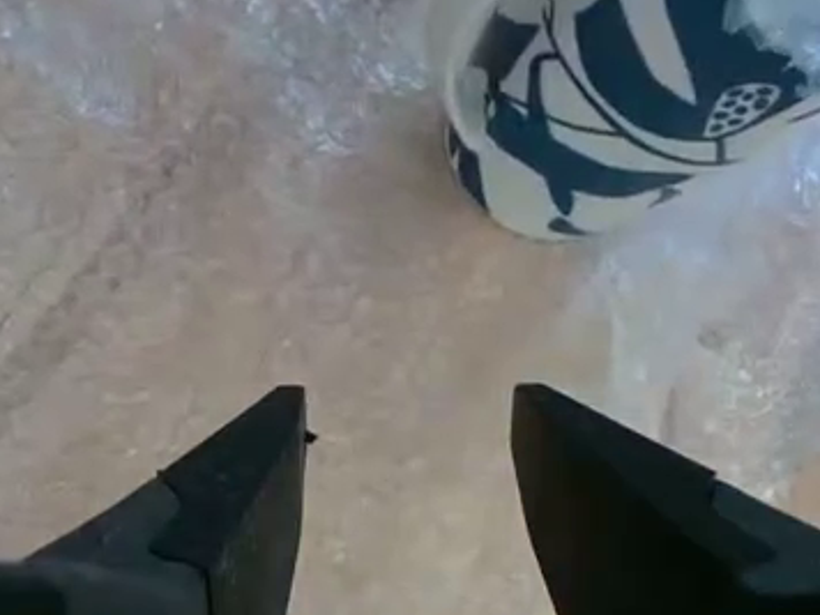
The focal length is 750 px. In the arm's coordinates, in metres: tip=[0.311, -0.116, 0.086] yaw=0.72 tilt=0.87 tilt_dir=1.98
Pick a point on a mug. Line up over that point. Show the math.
Mug: at (618, 86)
Where the gripper would land: (238, 524)
Error right in the image ≈ 0.063 m
Error up in the image ≈ 0.087 m
Image right, in the arm's axes = (cos(yaw), sin(yaw)) = (cos(0.72), sin(0.72)) = (0.752, 0.659)
Image up, in the arm's axes = (-sin(yaw), cos(yaw)) = (-0.659, 0.752)
Move = error right × image right + error up × image up = 0.063 × (0.752, 0.659) + 0.087 × (-0.659, 0.752) = (-0.010, 0.107) m
Goal = tip + move = (0.311, -0.116) + (-0.010, 0.107) = (0.301, -0.009) m
Length of the move = √((-0.010)² + 0.107²) = 0.107 m
Already lined up (within 0.02 m)? 0.107 ≥ 0.02, so no
